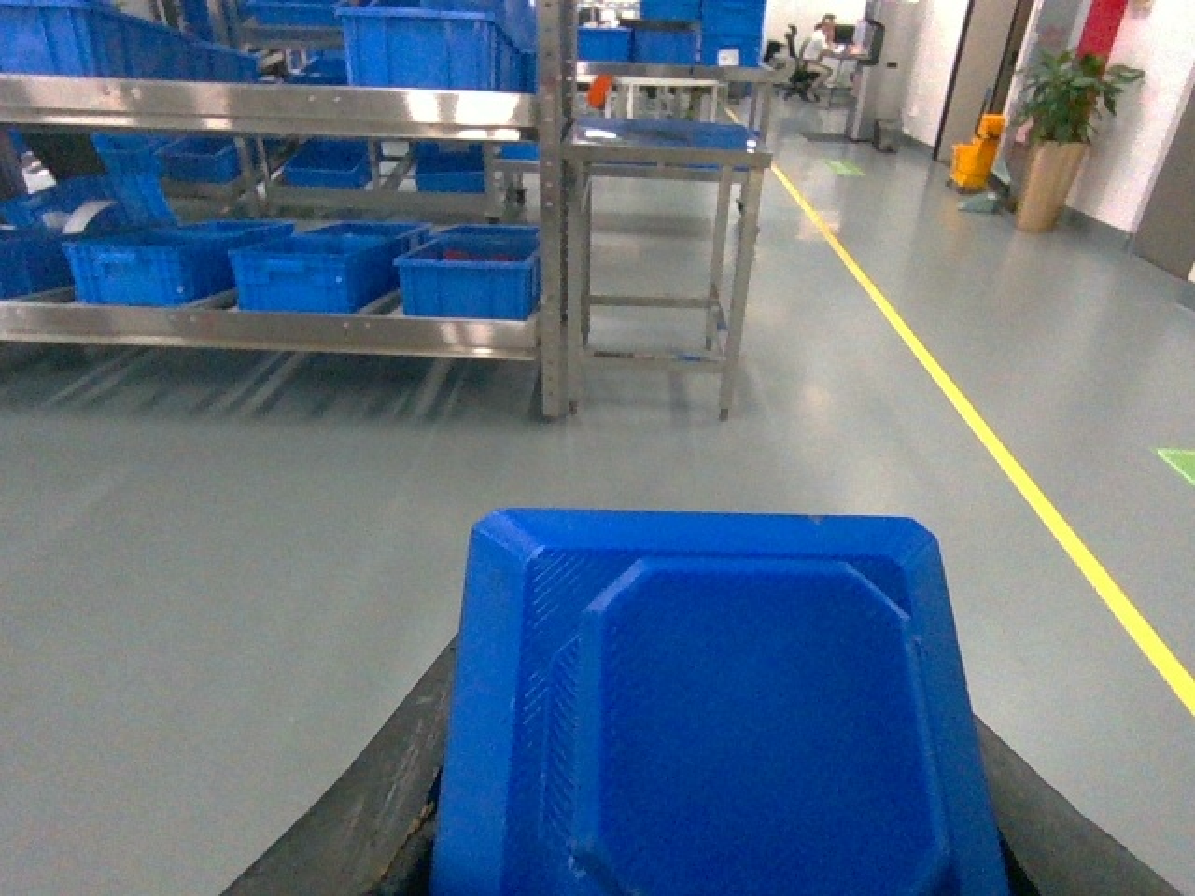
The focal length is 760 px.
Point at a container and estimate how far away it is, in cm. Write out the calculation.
Pixel: (462, 275)
Endpoints: (400, 275), (536, 275)
Span in the image = 536 − 400 = 136 px
Real span ≈ 35.4 cm
Depth = focal length × real span ÷ span in the image = 760 × 35.4 ÷ 136 = 197.8 cm
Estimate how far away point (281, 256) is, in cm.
196.4
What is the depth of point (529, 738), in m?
0.06
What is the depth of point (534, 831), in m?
0.06
